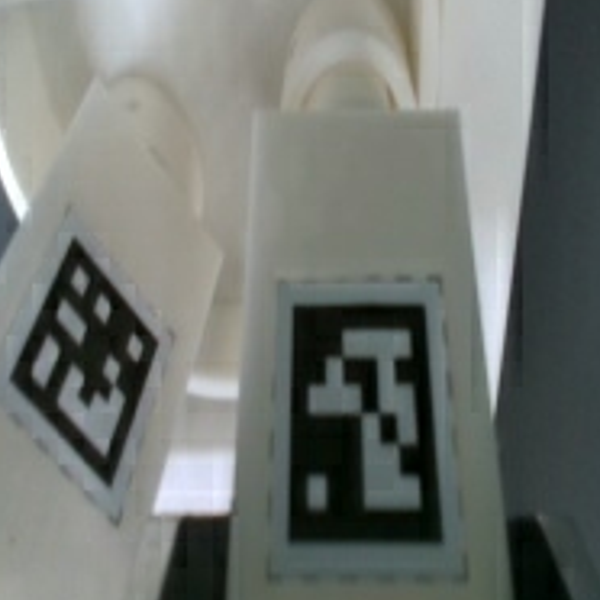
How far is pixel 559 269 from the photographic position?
0.160 meters

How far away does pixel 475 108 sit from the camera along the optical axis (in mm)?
109

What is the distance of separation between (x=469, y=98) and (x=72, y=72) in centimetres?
9.9

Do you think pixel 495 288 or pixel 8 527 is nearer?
pixel 8 527

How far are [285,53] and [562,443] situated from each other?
0.132 meters

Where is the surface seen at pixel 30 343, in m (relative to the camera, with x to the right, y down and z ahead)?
(-0.046, 0.004, 0.091)

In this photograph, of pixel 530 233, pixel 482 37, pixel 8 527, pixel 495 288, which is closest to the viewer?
pixel 8 527

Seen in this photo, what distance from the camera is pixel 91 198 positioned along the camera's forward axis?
10.5cm

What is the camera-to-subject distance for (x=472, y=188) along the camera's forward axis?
116mm

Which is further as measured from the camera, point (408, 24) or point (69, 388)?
point (408, 24)

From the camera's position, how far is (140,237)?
4.41 inches

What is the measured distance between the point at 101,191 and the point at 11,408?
0.031 metres

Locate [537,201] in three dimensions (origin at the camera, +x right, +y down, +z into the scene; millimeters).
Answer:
(72, -17, 152)

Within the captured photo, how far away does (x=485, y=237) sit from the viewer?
12.0 cm

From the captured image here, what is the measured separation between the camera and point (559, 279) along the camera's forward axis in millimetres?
161

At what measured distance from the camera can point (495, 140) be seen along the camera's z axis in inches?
4.39

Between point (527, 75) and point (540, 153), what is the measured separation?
4.6 cm

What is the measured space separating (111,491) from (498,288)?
91mm

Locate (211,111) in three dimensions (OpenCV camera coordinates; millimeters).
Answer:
(-24, -29, 138)

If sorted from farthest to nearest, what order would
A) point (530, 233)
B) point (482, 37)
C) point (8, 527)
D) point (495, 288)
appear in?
point (530, 233)
point (495, 288)
point (482, 37)
point (8, 527)

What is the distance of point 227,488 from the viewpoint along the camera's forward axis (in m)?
0.153

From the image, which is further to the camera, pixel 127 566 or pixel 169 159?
pixel 169 159
